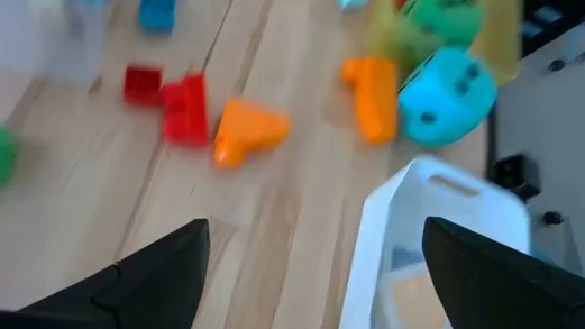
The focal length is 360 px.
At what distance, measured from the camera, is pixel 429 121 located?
1.319 ft

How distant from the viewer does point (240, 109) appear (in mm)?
335

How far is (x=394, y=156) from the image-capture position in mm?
419

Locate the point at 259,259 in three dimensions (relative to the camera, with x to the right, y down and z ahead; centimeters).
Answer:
(-3.0, 8.6, 32.7)

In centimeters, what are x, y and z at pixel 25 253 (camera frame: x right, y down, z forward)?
(-20.1, 6.7, 26.6)

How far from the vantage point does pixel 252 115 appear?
1.104ft

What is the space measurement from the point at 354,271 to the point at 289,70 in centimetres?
22.4

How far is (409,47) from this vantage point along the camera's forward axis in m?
0.431

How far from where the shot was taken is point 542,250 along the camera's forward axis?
156.7 cm

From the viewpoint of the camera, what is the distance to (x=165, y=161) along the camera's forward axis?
12.81 inches

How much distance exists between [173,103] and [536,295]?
0.309 metres

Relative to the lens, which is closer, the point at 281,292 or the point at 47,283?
the point at 47,283

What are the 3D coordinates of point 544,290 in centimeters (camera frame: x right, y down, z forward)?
(4.4, 2.2, 6.4)

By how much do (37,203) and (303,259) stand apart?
0.227m

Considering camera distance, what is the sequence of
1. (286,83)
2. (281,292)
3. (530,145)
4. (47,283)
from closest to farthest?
(47,283) < (281,292) < (286,83) < (530,145)

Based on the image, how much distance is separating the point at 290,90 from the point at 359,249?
183 millimetres

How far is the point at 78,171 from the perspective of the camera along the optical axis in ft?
0.975

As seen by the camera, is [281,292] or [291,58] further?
[291,58]

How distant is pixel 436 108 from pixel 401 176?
0.361 ft

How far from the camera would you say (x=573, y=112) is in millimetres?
2053

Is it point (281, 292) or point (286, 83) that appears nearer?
point (281, 292)

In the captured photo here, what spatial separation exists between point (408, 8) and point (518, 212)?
0.866 ft

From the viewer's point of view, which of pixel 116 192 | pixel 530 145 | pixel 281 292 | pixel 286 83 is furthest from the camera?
pixel 530 145
